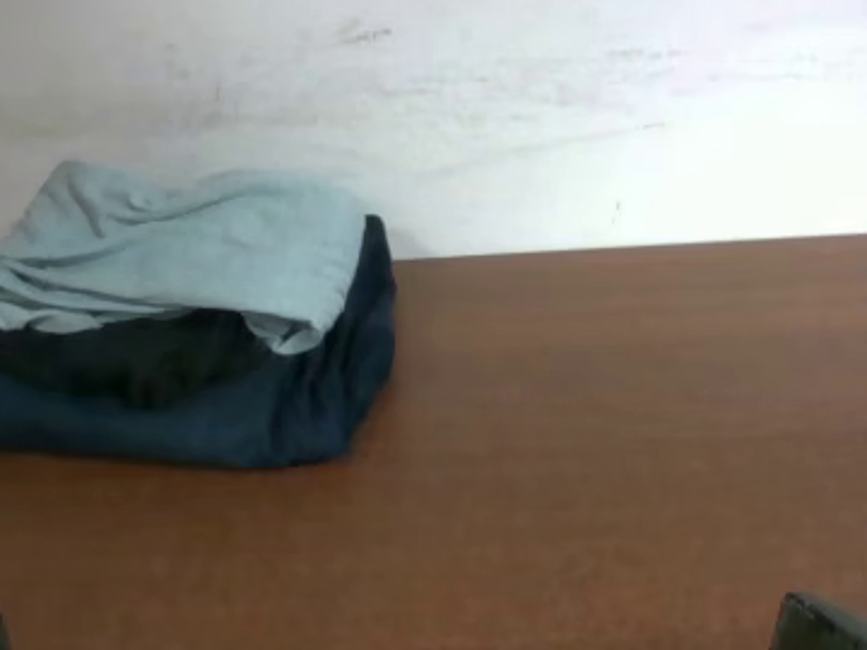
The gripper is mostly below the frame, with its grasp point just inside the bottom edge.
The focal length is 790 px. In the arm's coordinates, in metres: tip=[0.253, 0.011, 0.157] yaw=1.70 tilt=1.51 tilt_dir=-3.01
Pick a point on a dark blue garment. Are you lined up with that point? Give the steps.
Dark blue garment: pixel (280, 417)
Going straight down, the gripper lands: below the image
Error right in the image ≈ -0.068 m
Error up in the image ≈ 0.266 m
Image right, in the arm's axes = (cos(yaw), sin(yaw)) = (cos(1.70), sin(1.70)) = (-0.129, 0.992)
Image up, in the arm's axes = (-sin(yaw), cos(yaw)) = (-0.992, -0.129)
Move = error right × image right + error up × image up = -0.068 × (-0.129, 0.992) + 0.266 × (-0.992, -0.129) = (-0.255, -0.102) m
Target = tip + move = (0.253, 0.011) + (-0.255, -0.102) = (-0.002, -0.091) m
Distance to move = √((-0.255)² + (-0.102)²) = 0.275 m
Lined up (within 0.02 m)? 0.275 ≥ 0.02, so no
